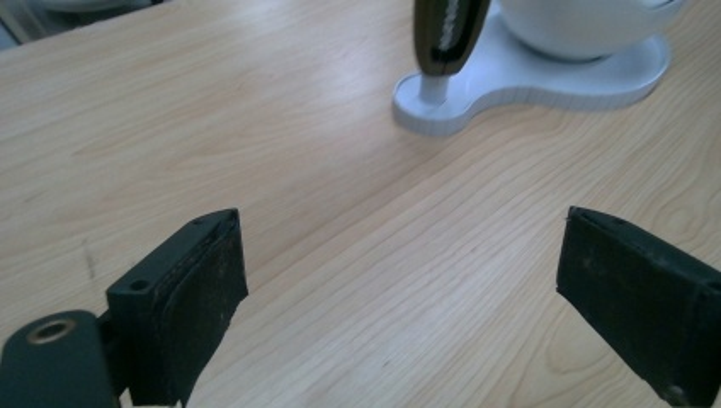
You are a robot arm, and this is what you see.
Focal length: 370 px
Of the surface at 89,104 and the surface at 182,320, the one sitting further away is the surface at 89,104.
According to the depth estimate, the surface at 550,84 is 0.277 m from the camera.
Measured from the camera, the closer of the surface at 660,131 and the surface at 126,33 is the surface at 660,131.
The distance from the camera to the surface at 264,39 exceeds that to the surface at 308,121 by 0.068 m.
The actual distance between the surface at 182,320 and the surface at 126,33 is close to 0.393 m.
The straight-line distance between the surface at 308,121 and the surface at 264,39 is 0.125 m.
